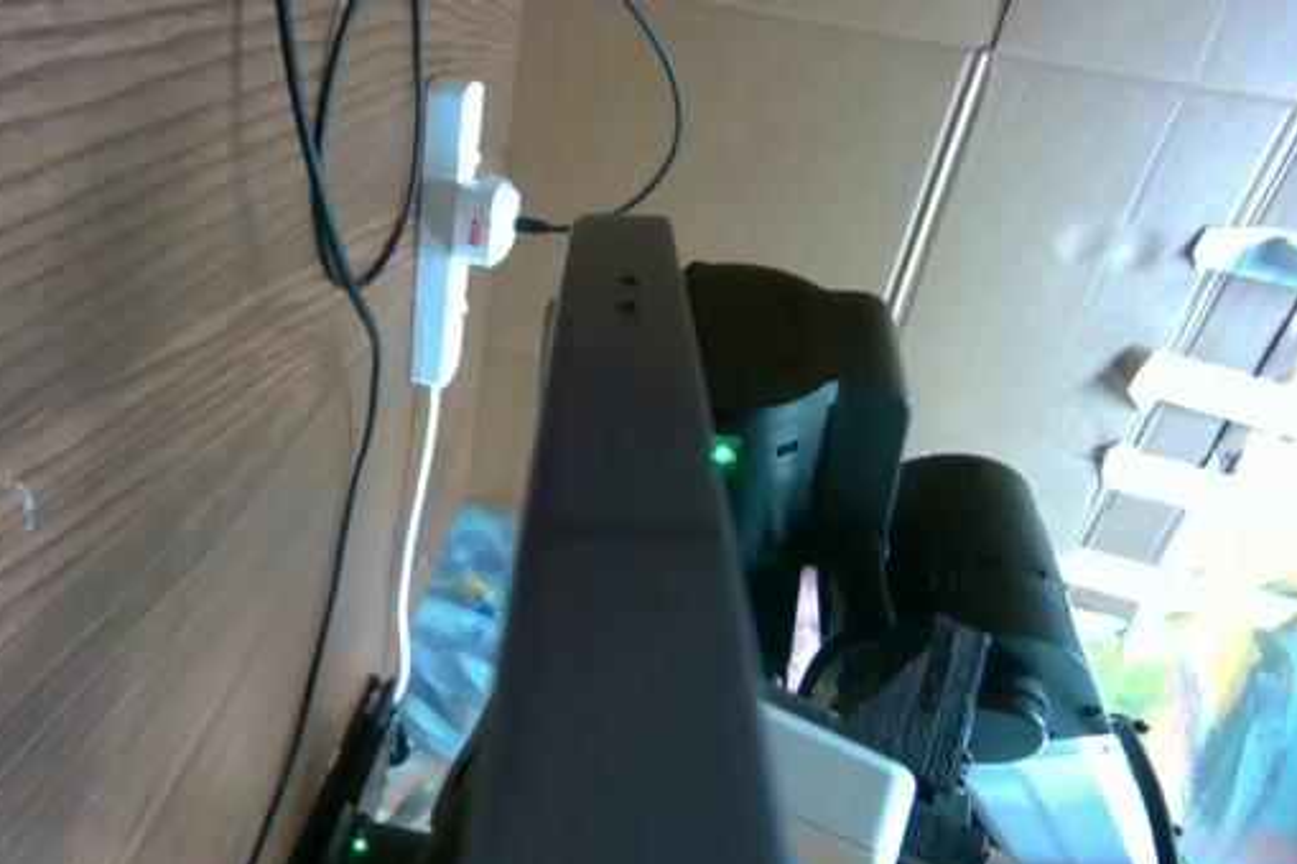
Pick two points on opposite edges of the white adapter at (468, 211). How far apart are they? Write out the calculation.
Actual span ≈ 18.4 cm
Opposite edges: (463, 343), (474, 81)
Span in pixels = sqrt((474 - 463)^2 + (343 - 81)^2) = 262 px
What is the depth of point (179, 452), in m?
0.27
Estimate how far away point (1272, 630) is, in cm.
103.0
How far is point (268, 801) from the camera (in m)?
0.44
